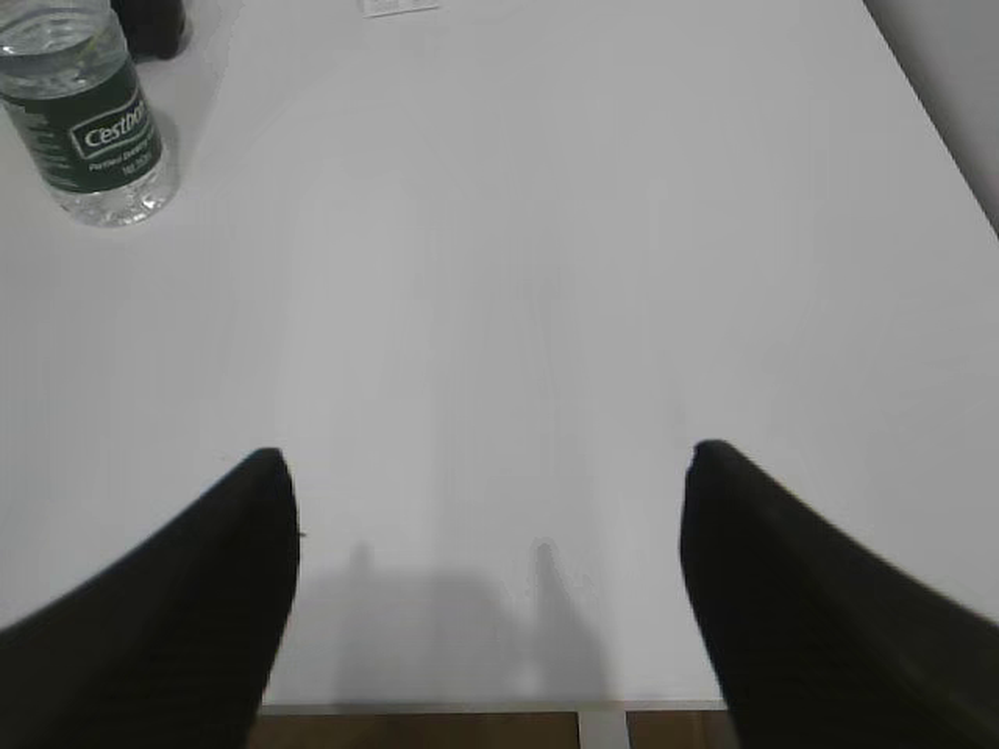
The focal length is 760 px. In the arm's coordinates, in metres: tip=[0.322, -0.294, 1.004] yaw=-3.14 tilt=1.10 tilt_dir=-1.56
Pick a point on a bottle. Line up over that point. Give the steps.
Bottle: at (71, 92)
Spot straight below the gripper: (504, 745)
Error right in the picture: about -0.172 m
Error up in the picture: about 0.226 m
Picture right, in the arm's axes = (cos(yaw), sin(yaw)) = (cos(-3.14), sin(-3.14)) = (-1.000, -0.002)
Picture up, in the arm's axes = (-sin(yaw), cos(yaw)) = (0.002, -1.000)
Move = error right * picture right + error up * picture up = -0.172 * (-1.000, -0.002) + 0.226 * (0.002, -1.000) = (0.172, -0.226) m
Target = tip + move = (0.322, -0.294) + (0.172, -0.226) = (0.494, -0.520) m
Length of the move = sqrt(0.172^2 + (-0.226)^2) = 0.284 m
Lined up to begin with (within 0.02 m)? 0.284 >= 0.02, so no
